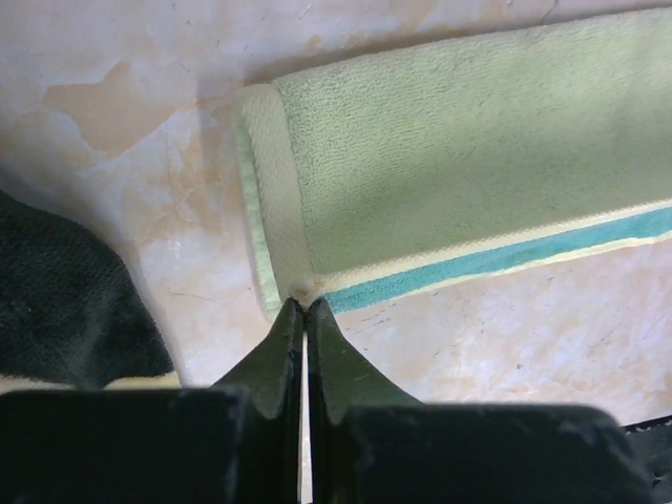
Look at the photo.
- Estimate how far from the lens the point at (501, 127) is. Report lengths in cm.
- about 21.2 cm
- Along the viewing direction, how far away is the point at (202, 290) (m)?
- about 0.201 m
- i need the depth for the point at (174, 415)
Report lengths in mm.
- about 32 mm
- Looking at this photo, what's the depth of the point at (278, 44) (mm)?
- about 169 mm
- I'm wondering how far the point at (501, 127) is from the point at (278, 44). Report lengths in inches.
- about 4.3 in
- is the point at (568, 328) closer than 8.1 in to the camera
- no
